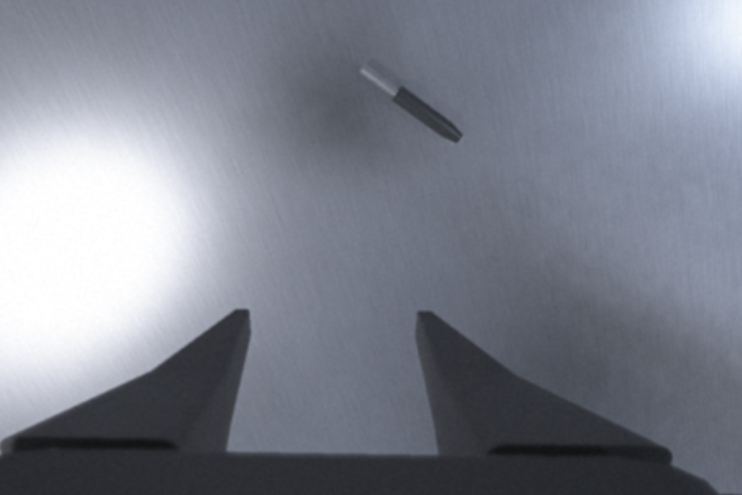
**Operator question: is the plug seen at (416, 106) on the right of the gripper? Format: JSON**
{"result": true}

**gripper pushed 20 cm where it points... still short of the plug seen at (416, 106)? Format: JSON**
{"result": false}

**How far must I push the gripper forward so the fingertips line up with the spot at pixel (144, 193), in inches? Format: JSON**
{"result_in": 4.6}

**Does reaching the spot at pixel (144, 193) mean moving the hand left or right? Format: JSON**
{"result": "left"}

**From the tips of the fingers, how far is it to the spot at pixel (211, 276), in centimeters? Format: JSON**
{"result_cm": 13.9}

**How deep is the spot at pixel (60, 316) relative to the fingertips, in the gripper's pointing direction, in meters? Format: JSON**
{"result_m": 0.114}

